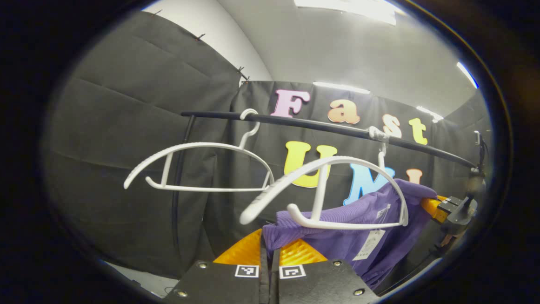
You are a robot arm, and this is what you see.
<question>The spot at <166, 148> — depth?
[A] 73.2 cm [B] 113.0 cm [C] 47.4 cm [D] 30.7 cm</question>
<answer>[A] 73.2 cm</answer>
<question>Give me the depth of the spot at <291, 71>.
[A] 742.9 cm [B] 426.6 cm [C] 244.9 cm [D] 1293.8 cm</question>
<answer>[C] 244.9 cm</answer>
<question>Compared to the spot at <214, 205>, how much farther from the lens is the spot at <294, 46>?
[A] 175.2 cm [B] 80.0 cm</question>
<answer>[B] 80.0 cm</answer>
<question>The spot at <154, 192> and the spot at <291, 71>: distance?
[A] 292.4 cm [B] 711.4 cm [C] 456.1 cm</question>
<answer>[A] 292.4 cm</answer>
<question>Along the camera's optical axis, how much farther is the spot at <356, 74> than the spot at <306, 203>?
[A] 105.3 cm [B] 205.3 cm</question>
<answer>[A] 105.3 cm</answer>
